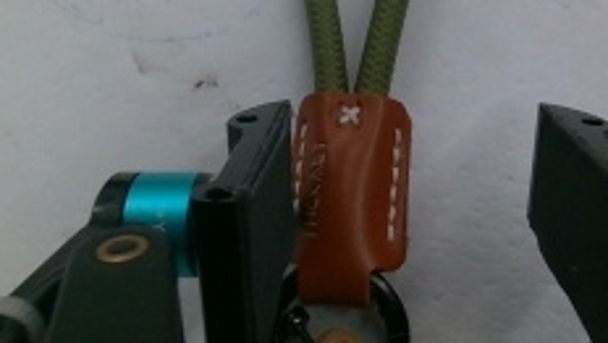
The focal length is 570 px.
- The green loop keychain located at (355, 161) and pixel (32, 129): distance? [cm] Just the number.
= 7.0
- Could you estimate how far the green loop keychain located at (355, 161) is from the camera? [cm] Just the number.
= 10.5
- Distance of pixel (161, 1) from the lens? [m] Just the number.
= 0.131
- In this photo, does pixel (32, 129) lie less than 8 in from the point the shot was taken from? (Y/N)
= Y
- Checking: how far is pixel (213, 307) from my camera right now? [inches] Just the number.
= 2.9
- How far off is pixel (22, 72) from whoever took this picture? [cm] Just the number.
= 12.9
